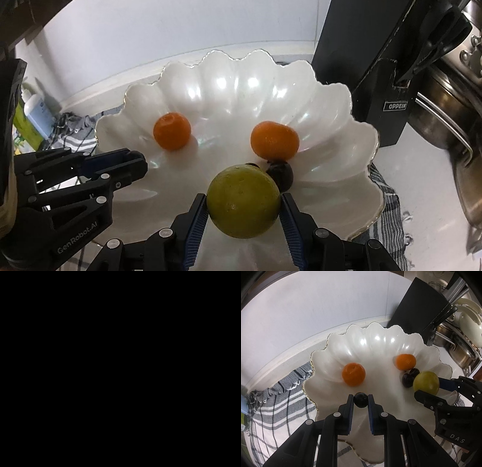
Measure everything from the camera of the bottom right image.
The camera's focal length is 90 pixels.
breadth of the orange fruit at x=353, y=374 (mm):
44
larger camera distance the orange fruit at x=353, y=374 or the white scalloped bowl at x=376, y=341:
white scalloped bowl
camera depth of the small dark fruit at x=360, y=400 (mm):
112
